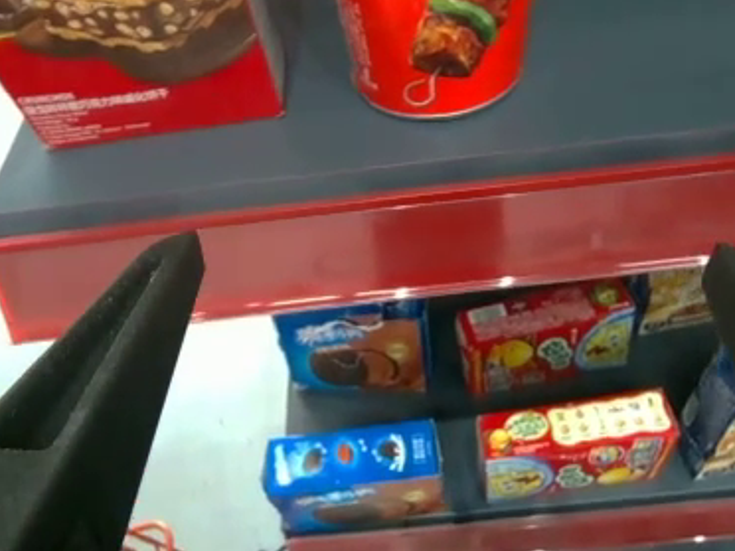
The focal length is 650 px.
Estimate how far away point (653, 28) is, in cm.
25.9
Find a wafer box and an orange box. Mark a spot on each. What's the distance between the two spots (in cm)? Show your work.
Wafer box: pixel (113, 22), depth ≈ 21.4 cm
Orange box: pixel (566, 447), depth ≈ 50.1 cm
Gap in the image plane ≈ 30.7 cm
Depth gap = 50.1 - 21.4 = 28.7 cm
Distance = √(gap in the image plane² + depth gap²) = √(30.7² + 28.7²) = 42.0 cm
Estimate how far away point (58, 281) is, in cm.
23.8
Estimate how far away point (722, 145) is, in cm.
22.3
